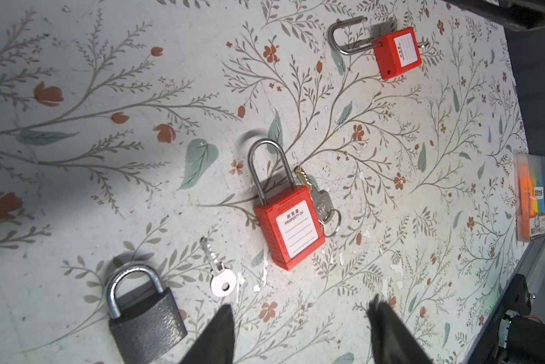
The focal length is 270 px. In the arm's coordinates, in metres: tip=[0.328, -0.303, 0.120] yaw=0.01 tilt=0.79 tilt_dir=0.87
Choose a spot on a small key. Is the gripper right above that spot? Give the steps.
Small key: at (220, 275)
Where the gripper would land: (212, 260)
Error right in the image ≈ 0.006 m
Error up in the image ≈ -0.010 m
Image right, in the arm's axes = (cos(yaw), sin(yaw)) = (cos(0.01), sin(0.01)) = (1.000, 0.010)
Image up, in the arm's axes = (-sin(yaw), cos(yaw)) = (-0.010, 1.000)
Move = error right * image right + error up * image up = 0.006 * (1.000, 0.010) + (-0.010) * (-0.010, 1.000) = (0.006, -0.010) m
Goal = tip + move = (0.328, -0.303) + (0.006, -0.010) = (0.334, -0.313) m
Distance to move = sqrt(0.006^2 + (-0.010)^2) = 0.012 m
Lined up (within 0.02 m)? 0.012 < 0.02, so yes
